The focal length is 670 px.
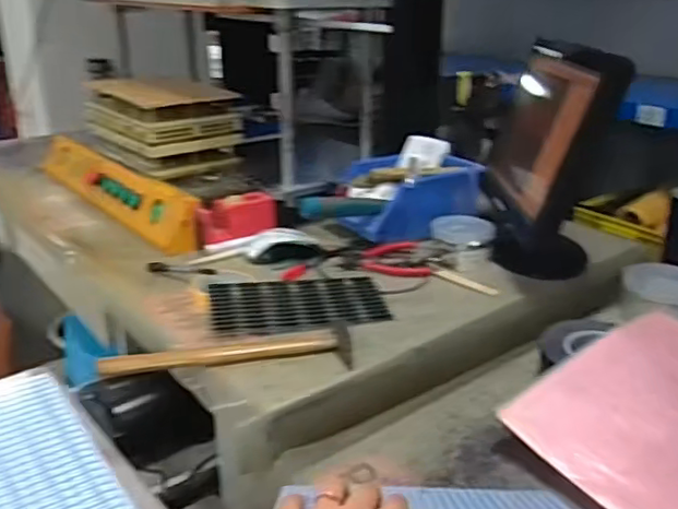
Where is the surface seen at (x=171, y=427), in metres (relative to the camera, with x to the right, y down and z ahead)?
(-0.241, 0.250, 0.984)

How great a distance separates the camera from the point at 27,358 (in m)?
1.818

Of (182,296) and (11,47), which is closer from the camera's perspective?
(182,296)

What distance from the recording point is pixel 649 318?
760mm

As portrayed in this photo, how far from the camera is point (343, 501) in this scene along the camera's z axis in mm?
487

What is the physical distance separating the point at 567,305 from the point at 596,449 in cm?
30.6

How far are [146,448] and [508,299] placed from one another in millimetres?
553

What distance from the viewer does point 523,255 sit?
0.976 meters

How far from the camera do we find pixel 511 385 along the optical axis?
2.464ft

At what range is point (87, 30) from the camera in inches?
72.39

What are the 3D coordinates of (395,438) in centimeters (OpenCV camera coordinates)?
(5.7, 18.2, 67.0)

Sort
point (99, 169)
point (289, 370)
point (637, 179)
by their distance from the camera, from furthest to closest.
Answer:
point (637, 179) → point (99, 169) → point (289, 370)

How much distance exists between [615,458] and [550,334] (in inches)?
6.84

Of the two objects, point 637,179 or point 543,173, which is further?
point 637,179

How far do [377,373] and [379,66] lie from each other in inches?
25.38

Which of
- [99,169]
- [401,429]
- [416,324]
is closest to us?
[401,429]

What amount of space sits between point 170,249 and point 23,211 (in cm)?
51.1

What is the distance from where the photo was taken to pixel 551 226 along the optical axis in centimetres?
92.5

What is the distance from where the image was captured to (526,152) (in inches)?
45.93

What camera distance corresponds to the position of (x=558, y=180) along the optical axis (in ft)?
3.020

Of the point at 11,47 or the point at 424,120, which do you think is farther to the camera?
the point at 11,47

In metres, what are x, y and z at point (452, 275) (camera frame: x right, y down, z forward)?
(0.168, 0.031, 0.986)

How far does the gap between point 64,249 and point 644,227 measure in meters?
1.468
